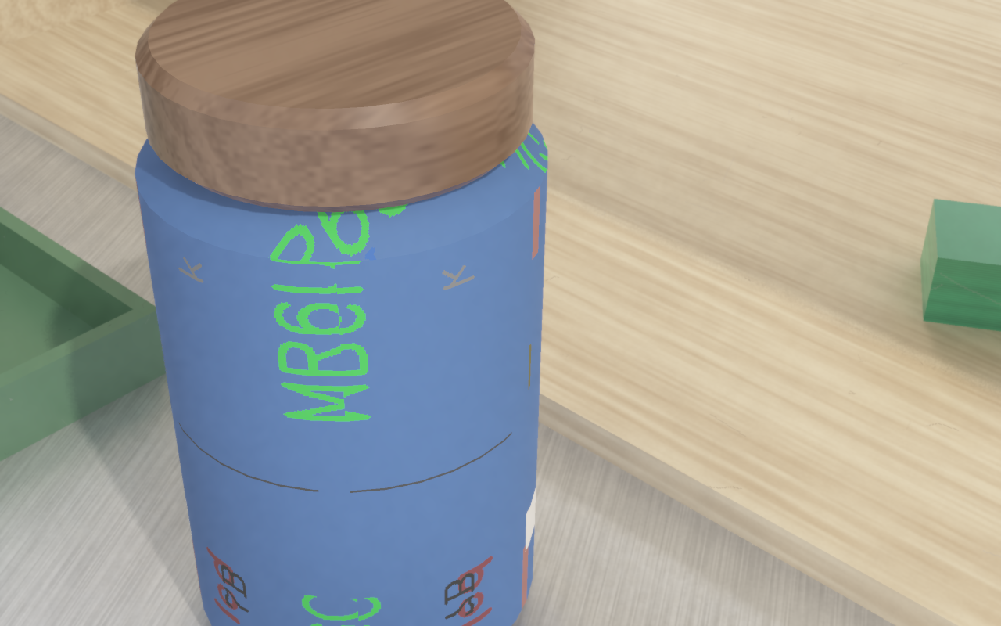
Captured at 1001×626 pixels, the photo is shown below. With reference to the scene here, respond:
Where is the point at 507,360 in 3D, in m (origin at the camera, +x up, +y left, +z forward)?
(-0.007, -0.001, 0.205)

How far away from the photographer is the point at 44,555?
0.262 m

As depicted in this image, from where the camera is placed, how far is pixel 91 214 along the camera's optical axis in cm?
36.7

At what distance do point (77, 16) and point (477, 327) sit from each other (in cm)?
31.1

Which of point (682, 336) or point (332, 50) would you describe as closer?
point (332, 50)

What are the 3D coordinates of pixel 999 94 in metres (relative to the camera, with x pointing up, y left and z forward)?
(0.067, -0.152, 0.418)

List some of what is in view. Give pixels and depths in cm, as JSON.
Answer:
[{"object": "jar", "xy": [349, 303], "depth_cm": 18.4}]

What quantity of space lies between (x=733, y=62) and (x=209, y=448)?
0.275m

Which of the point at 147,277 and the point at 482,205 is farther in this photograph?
the point at 147,277

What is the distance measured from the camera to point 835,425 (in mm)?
285

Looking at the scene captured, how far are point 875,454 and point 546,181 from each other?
0.113 m

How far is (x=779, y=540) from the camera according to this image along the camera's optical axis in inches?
10.29

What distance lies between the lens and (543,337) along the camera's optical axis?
12.19 inches

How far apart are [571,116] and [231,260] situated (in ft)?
0.762

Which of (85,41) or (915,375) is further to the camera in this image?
(85,41)

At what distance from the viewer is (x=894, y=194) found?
366mm

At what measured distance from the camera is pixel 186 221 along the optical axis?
0.610ft

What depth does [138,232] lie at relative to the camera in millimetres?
360
